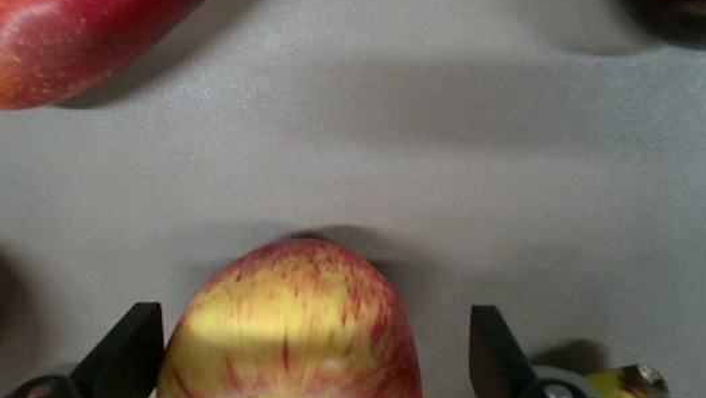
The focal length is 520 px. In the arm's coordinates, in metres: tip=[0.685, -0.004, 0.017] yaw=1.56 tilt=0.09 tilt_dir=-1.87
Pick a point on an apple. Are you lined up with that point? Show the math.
Apple: at (293, 352)
Spot straight below the gripper: (316, 334)
Error right in the image ≈ 0.001 m
Error up in the image ≈ 0.013 m, ignoring height (the point only appears below the landing spot because of the viewpoint)
Image right, in the arm's axes = (cos(yaw), sin(yaw)) = (cos(1.56), sin(1.56)) = (0.011, 1.000)
Image up, in the arm's axes = (-sin(yaw), cos(yaw)) = (-1.000, 0.011)
Move = error right × image right + error up × image up = 0.001 × (0.011, 1.000) + 0.013 × (-1.000, 0.011) = (-0.013, 0.001) m
Goal = tip + move = (0.685, -0.004) + (-0.013, 0.001) = (0.672, -0.003) m
Distance to move = √((-0.013)² + 0.001²) = 0.013 m
Lined up (within 0.02 m)? 0.013 < 0.02, so yes
